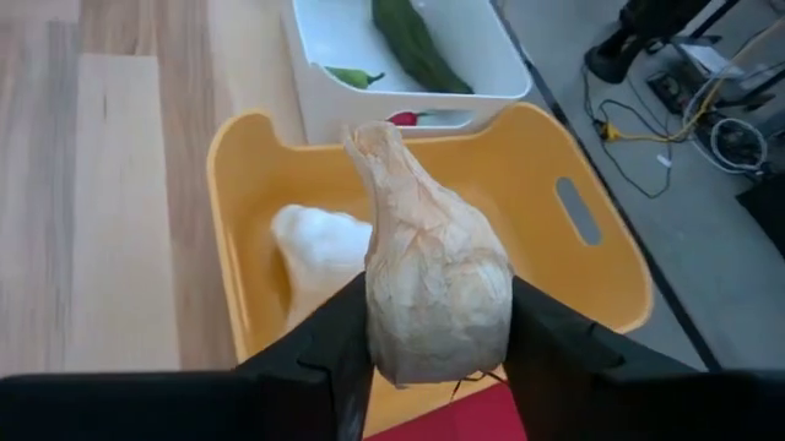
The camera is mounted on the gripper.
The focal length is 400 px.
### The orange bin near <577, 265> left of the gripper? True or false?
false

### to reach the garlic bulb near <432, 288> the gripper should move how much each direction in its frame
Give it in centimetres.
0.3 left, 1.4 up and 2.3 back

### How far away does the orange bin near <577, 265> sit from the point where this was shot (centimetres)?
24.3

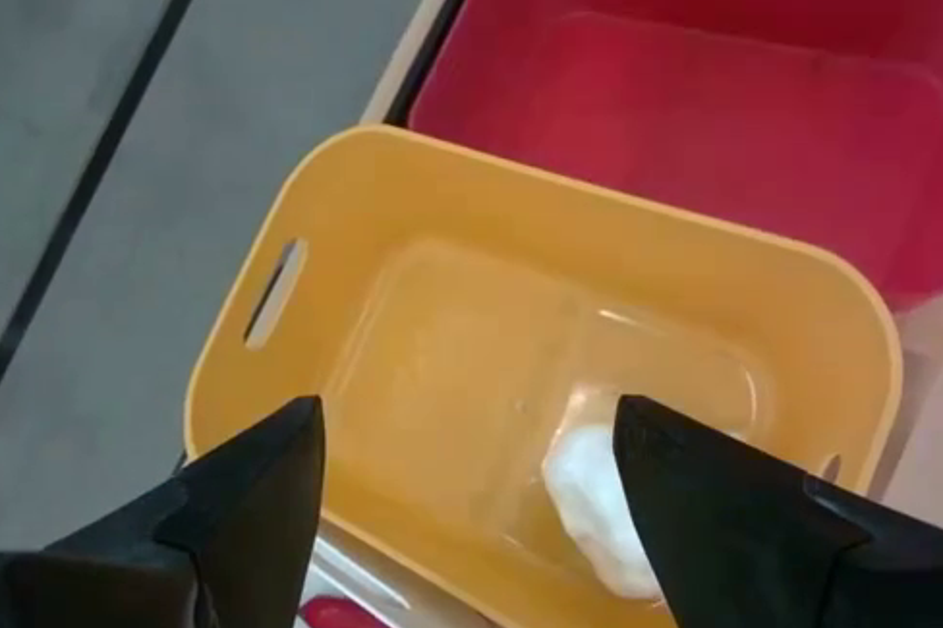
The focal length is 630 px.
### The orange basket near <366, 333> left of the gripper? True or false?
true

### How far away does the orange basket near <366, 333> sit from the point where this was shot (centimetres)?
29.5

